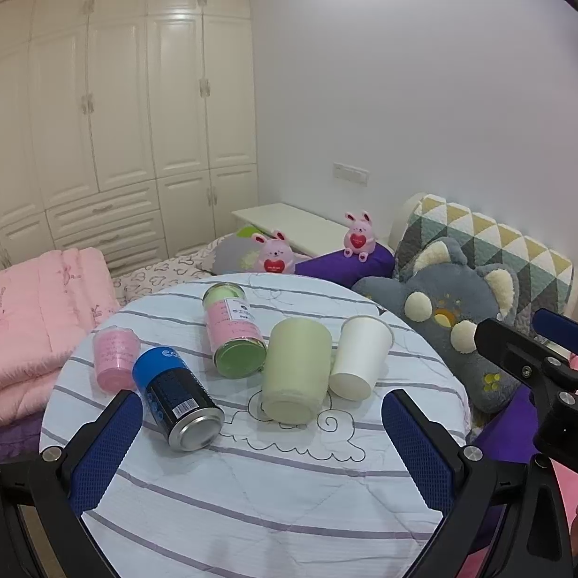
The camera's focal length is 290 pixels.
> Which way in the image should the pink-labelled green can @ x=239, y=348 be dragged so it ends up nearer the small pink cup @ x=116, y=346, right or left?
Left
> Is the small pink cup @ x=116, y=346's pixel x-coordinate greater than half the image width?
No
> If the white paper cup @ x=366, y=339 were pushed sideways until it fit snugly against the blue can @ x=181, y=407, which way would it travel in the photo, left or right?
Left
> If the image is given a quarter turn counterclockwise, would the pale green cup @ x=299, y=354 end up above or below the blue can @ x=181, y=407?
Above
